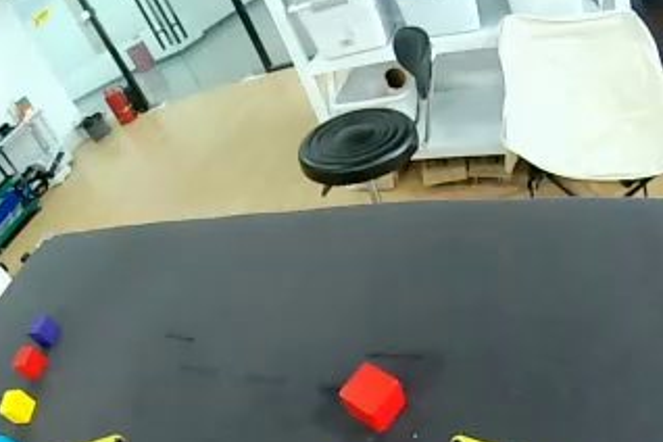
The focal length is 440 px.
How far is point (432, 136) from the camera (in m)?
1.57
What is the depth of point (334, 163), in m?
1.04
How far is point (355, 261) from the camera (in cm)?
40.9
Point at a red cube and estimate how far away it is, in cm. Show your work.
Pixel: (370, 397)
Edges: (357, 418), (390, 376)
Span in the image = sqrt((390 - 357)^2 + (418 - 376)^2) = 53 px
Actual span ≈ 3.5 cm
Depth = focal length * actual span / span in the image = 440 * 3.5 / 53 = 29.1 cm
